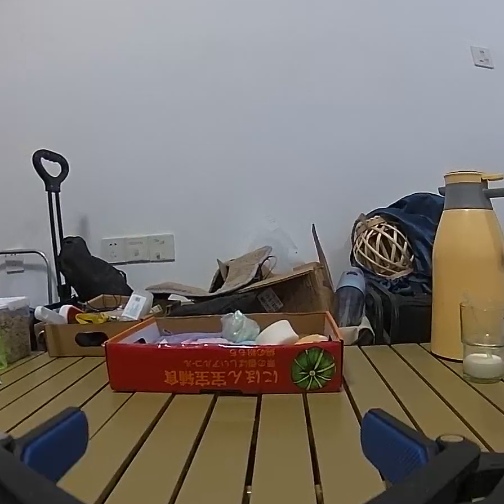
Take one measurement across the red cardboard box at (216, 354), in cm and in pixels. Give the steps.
Actual size ≈ 32.2 cm
Edges: (106, 358), (342, 351)
Size in the image = √((342 - 106)² + (358 - 351)²) = 236 px
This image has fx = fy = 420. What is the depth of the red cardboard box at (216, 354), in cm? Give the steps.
Distance from the camera = focal length × actual size / size in the image = 420 × 32.2 / 236 = 57.3 cm
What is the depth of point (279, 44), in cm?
120.6
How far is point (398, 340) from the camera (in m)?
0.763
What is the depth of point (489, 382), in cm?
49.9
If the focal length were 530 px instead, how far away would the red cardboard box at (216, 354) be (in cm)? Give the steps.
Distance from the camera = focal length × actual size / size in the image = 530 × 32.2 / 236 = 72.3 cm
